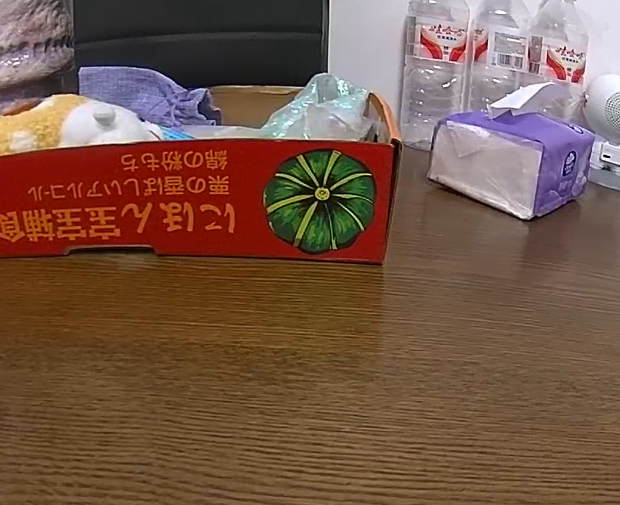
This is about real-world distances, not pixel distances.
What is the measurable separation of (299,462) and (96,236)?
7.97 inches

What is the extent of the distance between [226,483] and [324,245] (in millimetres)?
169

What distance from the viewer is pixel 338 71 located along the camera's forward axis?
629 millimetres

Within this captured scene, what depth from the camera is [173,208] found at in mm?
302

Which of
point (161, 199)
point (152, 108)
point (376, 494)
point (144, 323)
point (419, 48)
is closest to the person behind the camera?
point (376, 494)

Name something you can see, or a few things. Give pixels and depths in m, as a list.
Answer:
- purple tissue pack (513, 162): 0.406 m
- purple-grey vase (16, 26): 0.503 m
- wooden table (274, 392): 0.206 m

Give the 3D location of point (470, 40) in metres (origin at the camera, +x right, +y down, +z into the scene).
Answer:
(0.174, -0.240, 0.557)

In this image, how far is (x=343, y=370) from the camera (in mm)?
222

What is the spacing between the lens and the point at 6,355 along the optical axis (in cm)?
22.4

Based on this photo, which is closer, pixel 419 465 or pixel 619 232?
pixel 419 465

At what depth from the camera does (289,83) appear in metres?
0.517

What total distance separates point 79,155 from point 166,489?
20.2 cm

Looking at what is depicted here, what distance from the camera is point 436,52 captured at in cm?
55.4

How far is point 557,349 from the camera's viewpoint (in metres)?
0.246

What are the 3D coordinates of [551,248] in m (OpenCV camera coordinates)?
(0.173, -0.010, 0.369)

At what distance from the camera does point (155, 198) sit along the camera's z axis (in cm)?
29.9

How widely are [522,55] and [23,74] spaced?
21.06 inches

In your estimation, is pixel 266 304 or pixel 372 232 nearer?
pixel 266 304
